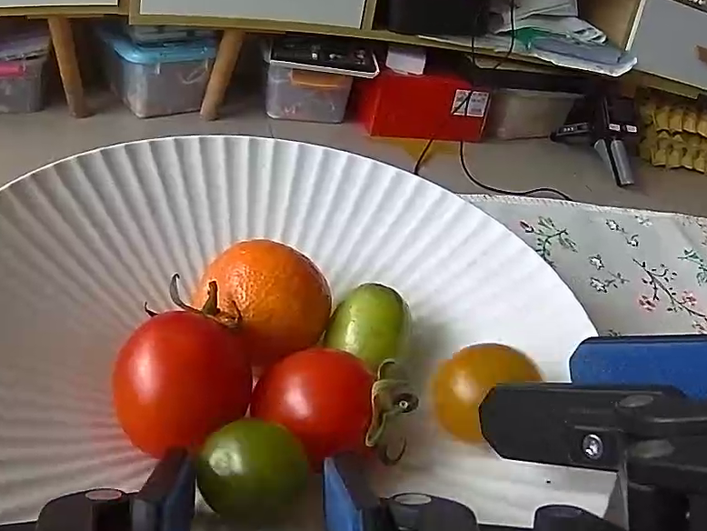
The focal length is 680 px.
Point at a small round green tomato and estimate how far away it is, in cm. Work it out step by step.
Pixel: (253, 470)
Edges: (209, 505), (293, 434)
Size in pixels = sqrt((293 - 209)^2 + (505 - 434)^2) = 110 px
Real size: about 2.5 cm
Distance = focal length * real size / size in pixels = 680 * 2.5 / 110 = 15.5 cm
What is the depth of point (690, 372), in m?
0.137
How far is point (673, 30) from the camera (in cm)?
104.0
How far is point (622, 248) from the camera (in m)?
0.319
